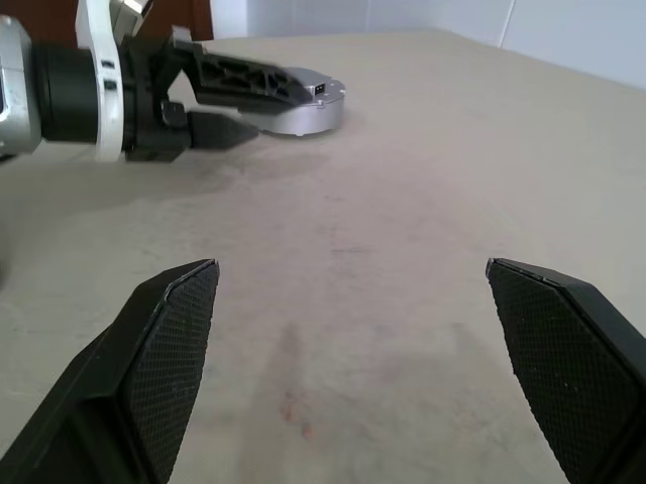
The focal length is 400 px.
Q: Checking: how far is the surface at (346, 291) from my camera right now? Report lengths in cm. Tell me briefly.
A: About 19.8 centimetres from the camera.
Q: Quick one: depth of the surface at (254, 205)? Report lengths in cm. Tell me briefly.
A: The depth is 25.4 centimetres.
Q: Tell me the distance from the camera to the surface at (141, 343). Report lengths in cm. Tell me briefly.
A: The camera is 6.3 centimetres from the surface at (141, 343).
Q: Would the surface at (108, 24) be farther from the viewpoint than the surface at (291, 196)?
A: No
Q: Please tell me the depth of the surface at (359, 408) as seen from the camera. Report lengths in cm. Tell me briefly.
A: 15.1 centimetres, roughly.
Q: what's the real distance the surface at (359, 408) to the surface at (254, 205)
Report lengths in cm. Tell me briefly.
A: Just about 14.6 centimetres.
